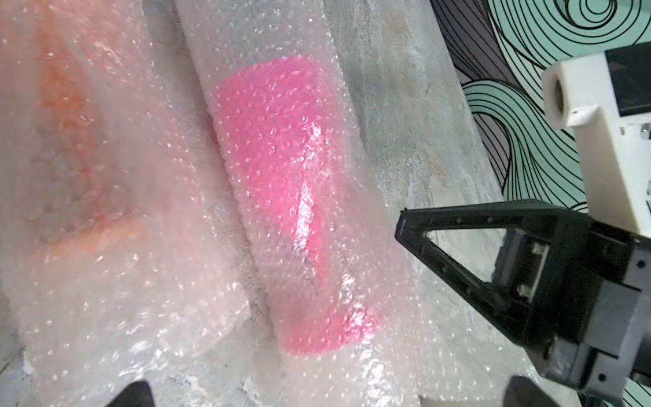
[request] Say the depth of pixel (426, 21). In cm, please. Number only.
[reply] 54.3
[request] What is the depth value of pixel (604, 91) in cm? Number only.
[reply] 17.9
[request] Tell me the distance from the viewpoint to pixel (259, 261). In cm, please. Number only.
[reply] 26.3
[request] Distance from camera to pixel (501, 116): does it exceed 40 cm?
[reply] Yes.
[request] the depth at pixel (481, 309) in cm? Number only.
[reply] 20.1
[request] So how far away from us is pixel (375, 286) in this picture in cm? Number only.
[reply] 24.5
